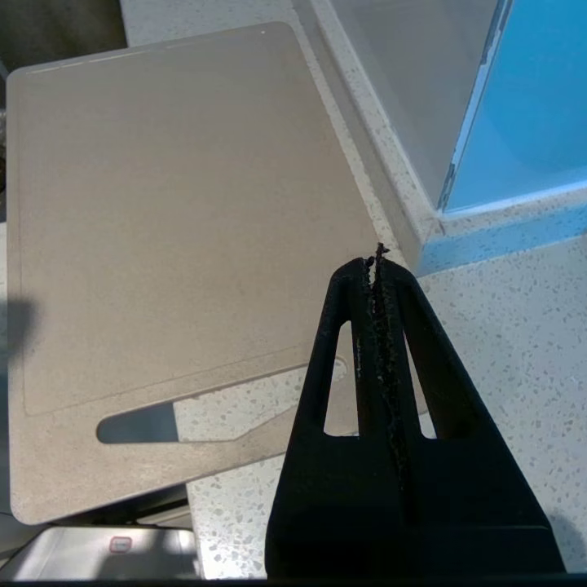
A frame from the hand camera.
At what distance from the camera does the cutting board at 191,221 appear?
approximately 0.371 metres
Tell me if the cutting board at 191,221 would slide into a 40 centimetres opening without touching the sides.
yep
